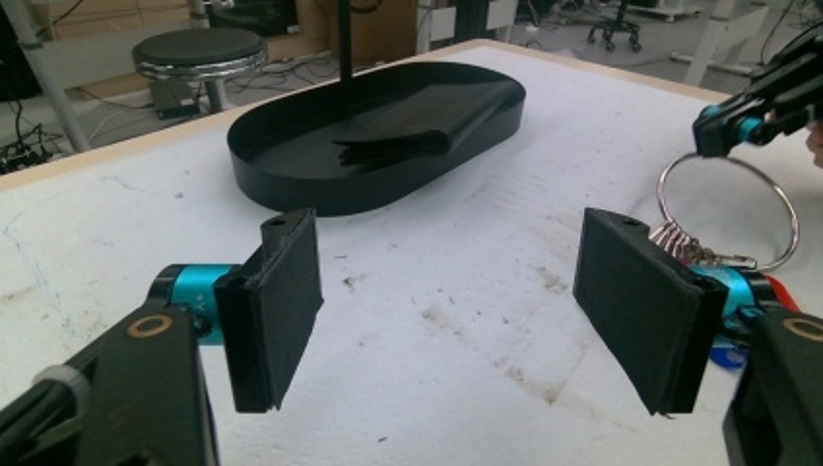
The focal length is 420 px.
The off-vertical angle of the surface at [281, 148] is 89 degrees.
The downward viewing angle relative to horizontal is 38 degrees.
